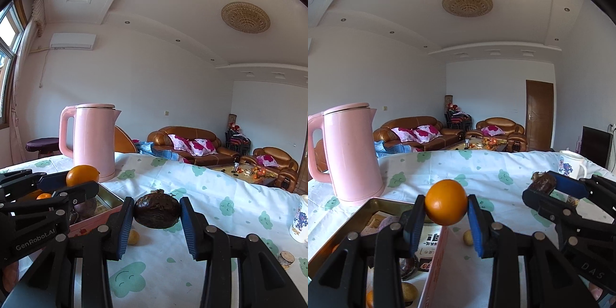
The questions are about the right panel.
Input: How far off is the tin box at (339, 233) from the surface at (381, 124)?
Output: 9 ft.
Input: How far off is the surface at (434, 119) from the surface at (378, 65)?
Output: 7 ft.
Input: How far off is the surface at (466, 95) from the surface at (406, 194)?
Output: 15 ft.
